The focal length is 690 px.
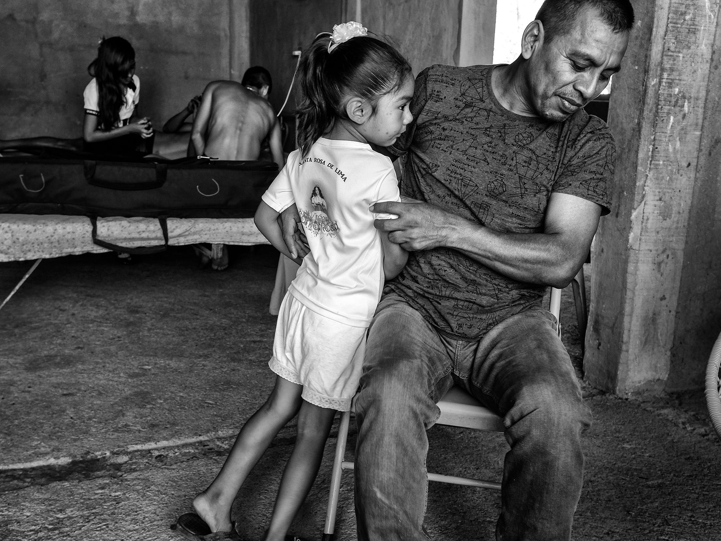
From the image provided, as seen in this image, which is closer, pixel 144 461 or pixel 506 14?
pixel 144 461

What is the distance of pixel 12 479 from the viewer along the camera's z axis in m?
2.19

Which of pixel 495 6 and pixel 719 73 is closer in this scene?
pixel 719 73

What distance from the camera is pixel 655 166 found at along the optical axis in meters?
2.62

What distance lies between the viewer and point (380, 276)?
1747 mm

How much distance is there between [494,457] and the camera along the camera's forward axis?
95.1 inches

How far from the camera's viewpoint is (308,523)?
78.6 inches

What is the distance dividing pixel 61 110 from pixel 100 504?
24.7ft

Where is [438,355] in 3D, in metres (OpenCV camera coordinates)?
(0.20, 0.21, 1.74)

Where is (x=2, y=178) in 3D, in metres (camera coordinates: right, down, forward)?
(-1.89, -0.48, 3.62)

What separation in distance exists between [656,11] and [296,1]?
520 centimetres

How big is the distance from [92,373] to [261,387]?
769 millimetres

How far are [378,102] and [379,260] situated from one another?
0.39m

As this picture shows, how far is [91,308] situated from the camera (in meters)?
3.99

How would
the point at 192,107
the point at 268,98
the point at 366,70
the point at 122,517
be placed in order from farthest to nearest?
the point at 268,98 > the point at 192,107 > the point at 122,517 > the point at 366,70

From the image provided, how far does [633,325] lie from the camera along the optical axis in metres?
2.76

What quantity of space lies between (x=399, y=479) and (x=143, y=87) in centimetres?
821

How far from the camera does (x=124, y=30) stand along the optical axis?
27.7 ft

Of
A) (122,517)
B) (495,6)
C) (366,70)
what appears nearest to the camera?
(366,70)

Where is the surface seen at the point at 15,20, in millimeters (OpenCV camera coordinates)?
(-4039, -2929, 8041)

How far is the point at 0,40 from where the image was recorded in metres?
8.03

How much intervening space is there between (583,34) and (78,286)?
370 cm

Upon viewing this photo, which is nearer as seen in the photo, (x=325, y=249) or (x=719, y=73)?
(x=325, y=249)
